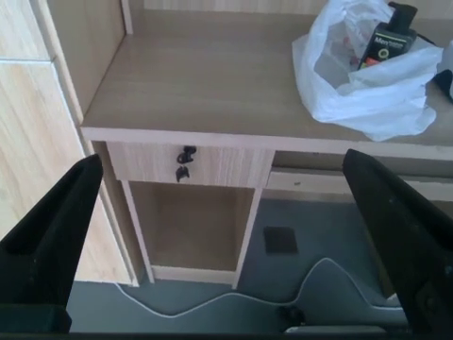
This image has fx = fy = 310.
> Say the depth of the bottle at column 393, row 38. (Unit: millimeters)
502 mm
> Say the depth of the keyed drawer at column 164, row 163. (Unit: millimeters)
552 mm
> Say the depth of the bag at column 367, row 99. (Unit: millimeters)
425 mm
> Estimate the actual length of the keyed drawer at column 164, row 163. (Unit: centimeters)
28.2 cm
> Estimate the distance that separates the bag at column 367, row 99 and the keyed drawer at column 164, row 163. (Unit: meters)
0.329 m
